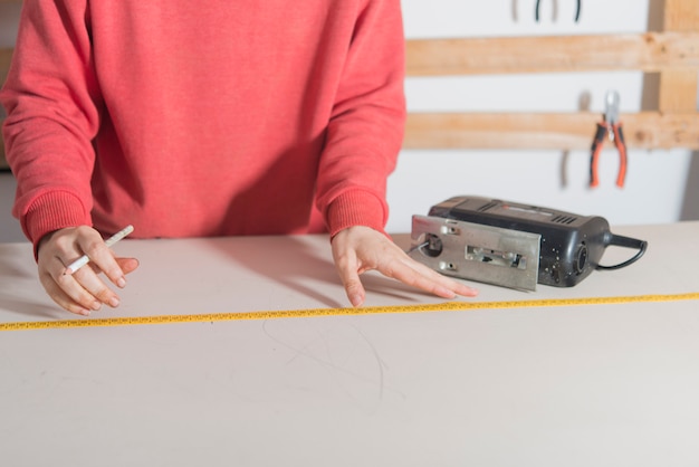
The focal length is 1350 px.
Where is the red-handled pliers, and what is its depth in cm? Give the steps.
Pixel: (612, 134)
Edge pixels: (596, 186), (613, 91)
Span in the image = sqrt((613 - 596)^2 + (186 - 91)^2) = 97 px
Actual span: about 16.0 cm
Distance = focal length * actual span / span in the image = 1350 * 16.0 / 97 = 222.7 cm
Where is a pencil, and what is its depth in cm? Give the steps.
Pixel: (106, 242)
Edge pixels: (64, 273), (133, 226)
Span in the image = sqrt((133 - 64)^2 + (273 - 226)^2) = 83 px
Actual span: about 9.0 cm
Distance = focal length * actual span / span in the image = 1350 * 9.0 / 83 = 146.4 cm
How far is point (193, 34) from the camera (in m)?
1.72
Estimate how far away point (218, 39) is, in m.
1.72
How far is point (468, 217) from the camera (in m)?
1.56
